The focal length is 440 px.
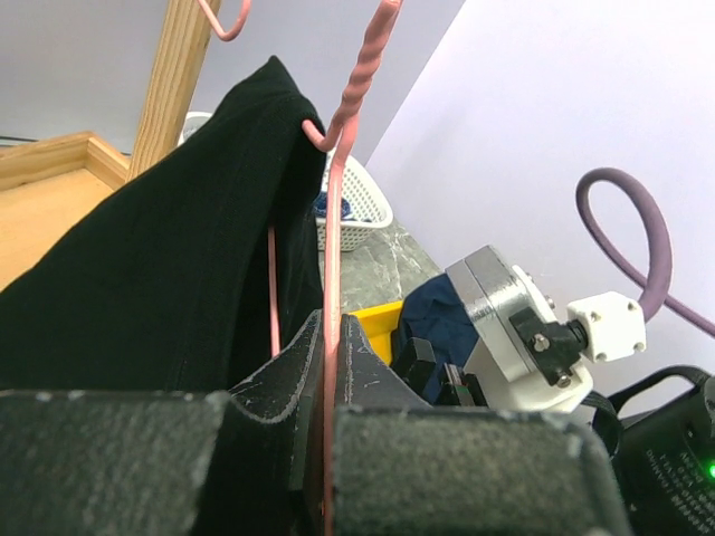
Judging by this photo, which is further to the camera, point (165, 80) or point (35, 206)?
point (35, 206)

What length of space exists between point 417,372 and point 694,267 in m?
0.644

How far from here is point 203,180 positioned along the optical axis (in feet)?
0.600

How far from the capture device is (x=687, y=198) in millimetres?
639

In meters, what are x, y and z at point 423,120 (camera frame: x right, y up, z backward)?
(0.144, 0.319, -0.924)

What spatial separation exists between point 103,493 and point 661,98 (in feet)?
2.705

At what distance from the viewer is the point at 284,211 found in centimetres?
18.9

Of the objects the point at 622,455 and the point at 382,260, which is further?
the point at 382,260

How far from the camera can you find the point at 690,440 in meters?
0.166

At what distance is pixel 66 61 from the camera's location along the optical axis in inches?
22.42

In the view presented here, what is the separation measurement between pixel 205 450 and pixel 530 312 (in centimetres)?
14.0

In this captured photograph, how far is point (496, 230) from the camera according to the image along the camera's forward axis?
844 mm

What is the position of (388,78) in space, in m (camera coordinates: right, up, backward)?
(0.065, 0.389, -0.882)

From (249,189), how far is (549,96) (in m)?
0.740

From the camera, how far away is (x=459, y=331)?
2.188ft

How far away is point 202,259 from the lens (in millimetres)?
174

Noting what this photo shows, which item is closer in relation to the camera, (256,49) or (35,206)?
(35,206)

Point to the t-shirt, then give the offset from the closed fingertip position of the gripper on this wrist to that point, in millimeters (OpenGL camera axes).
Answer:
(168, 246), offset (-71, 28, -30)
